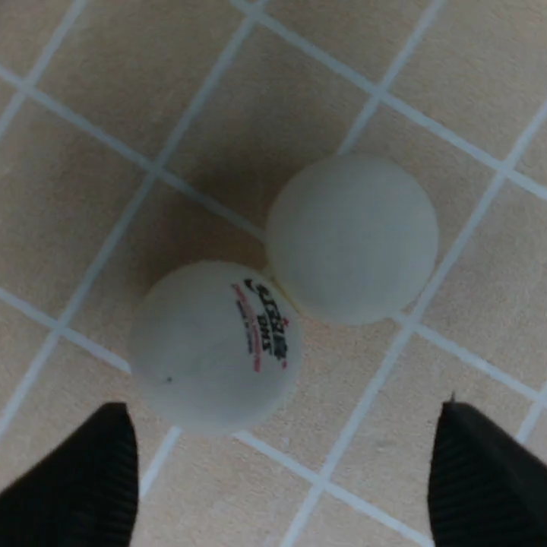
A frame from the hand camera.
From the viewpoint of this photo, the ball at (353, 232) is 145 millimeters away.
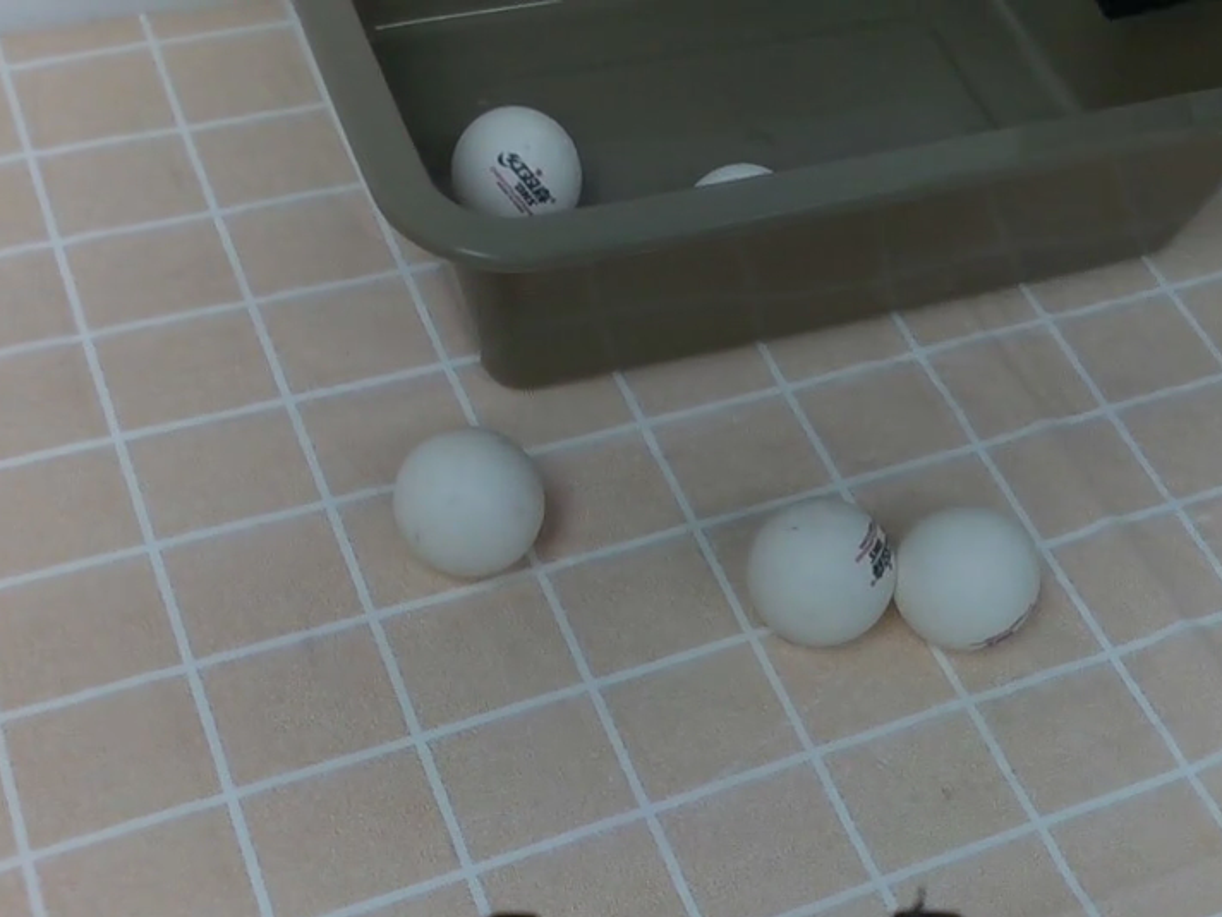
From the viewpoint of this photo, the ball at (819, 555) is 401 millimeters away.
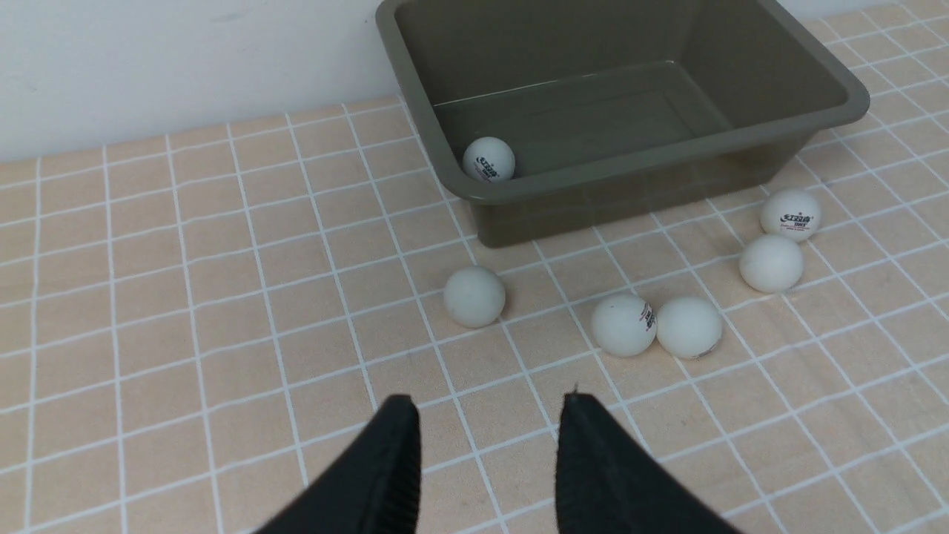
From the viewpoint of this photo, the ball at (624, 317) is 407 millimeters away.
